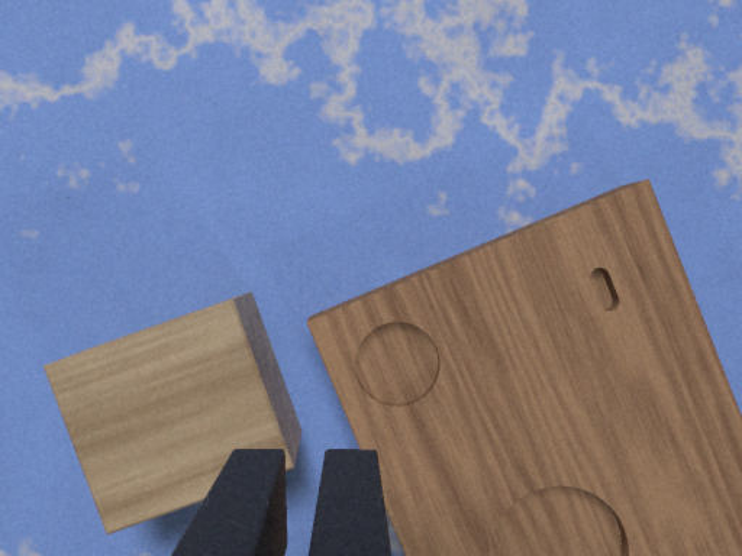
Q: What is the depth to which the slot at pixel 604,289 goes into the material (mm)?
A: 5 mm.
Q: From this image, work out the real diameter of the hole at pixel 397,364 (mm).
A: 23 mm.
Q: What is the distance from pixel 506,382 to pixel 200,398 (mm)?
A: 79 mm.
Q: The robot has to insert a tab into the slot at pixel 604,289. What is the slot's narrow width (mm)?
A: 5 mm.
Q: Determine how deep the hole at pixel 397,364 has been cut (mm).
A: 3 mm.
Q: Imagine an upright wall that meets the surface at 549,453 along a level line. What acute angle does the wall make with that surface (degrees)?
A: 90°.
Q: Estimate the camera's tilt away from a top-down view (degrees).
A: 3°.
